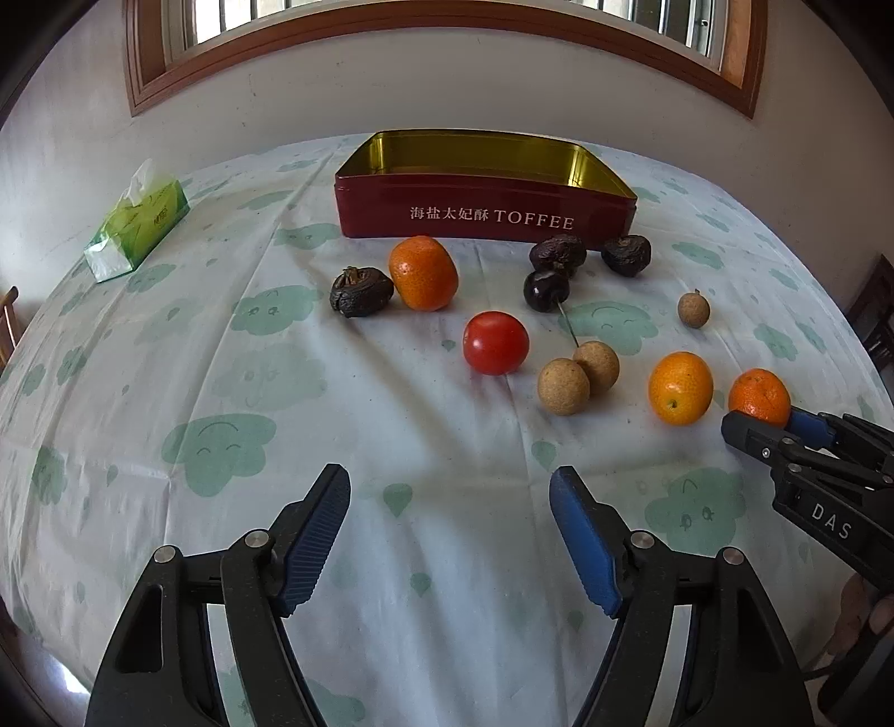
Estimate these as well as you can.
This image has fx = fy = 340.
Input: Is the cherry tomato at pixel <495, 339> narrow enough for the fingers, given they open to 1 centimeter? Reply YES or NO.
Output: NO
Input: Down or up: in the picture, where is the red toffee tin at pixel <439, 183> compared with the cherry tomato at pixel <495, 339>?
Output: Up
